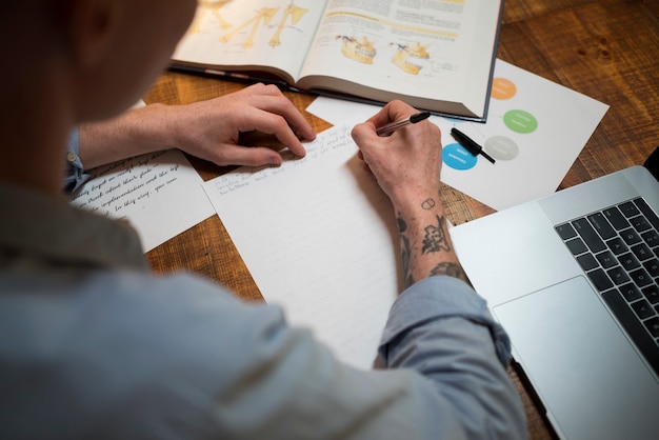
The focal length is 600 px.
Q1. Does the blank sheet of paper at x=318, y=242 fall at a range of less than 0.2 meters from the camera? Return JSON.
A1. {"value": false}

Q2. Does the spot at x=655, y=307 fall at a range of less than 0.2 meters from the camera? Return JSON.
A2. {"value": false}

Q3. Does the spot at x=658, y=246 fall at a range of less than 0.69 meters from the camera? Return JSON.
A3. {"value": true}

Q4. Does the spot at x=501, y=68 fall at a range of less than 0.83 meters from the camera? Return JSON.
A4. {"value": true}

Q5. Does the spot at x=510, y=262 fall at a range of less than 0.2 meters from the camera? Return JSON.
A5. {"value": false}

